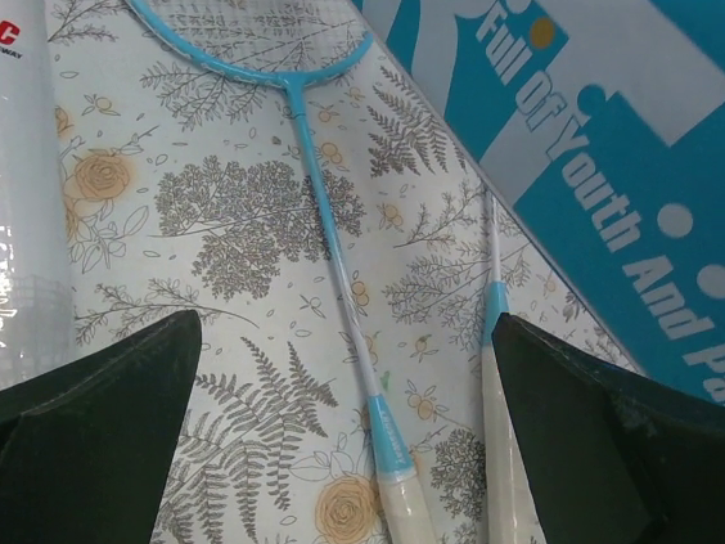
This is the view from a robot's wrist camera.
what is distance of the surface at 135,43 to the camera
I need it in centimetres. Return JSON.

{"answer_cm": 29.6}

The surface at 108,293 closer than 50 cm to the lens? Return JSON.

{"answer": true}

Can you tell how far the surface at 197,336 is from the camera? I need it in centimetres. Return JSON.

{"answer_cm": 14.9}

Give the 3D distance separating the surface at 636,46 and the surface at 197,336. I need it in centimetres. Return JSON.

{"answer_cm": 16.8}

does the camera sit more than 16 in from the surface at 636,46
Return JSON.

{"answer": false}

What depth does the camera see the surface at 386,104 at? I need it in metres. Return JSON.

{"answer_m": 0.367}

